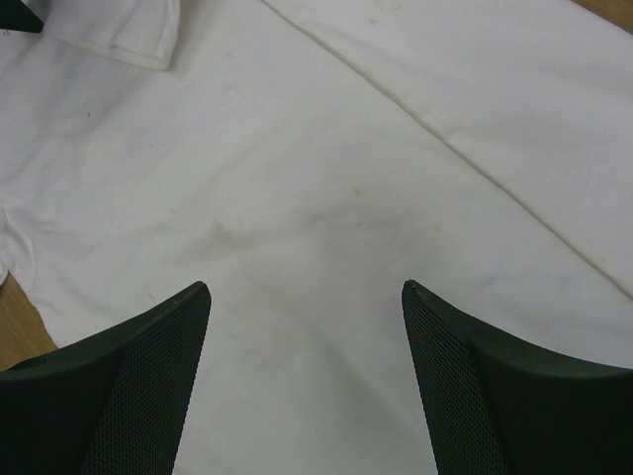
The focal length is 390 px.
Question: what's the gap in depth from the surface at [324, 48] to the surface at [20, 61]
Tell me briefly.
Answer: Looks like 8cm.

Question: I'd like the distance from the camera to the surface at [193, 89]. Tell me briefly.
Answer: Approximately 27cm.

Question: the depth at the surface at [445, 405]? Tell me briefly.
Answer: 10cm from the camera.

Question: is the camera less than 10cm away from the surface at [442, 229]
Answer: No

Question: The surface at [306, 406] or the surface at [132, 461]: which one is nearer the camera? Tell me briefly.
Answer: It's the surface at [132, 461].

